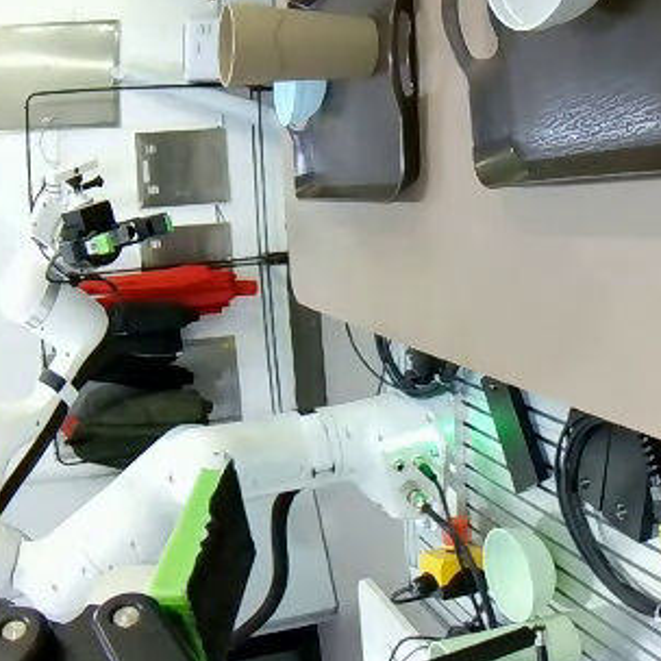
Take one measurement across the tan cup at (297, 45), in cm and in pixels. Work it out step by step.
Real size: about 6.8 cm
Opposite edges: (297, 11), (297, 79)
Size in pixels = 79 - 11 = 68 px
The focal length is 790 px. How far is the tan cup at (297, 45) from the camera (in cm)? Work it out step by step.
Distance = focal length * real size / size in pixels = 790 * 6.8 / 68 = 79.0 cm
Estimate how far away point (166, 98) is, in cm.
416.7
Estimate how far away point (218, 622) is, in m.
0.115
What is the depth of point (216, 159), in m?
4.355
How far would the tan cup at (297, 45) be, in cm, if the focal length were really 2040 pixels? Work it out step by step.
Distance = focal length * real size / size in pixels = 2040 * 6.8 / 68 = 204.0 cm
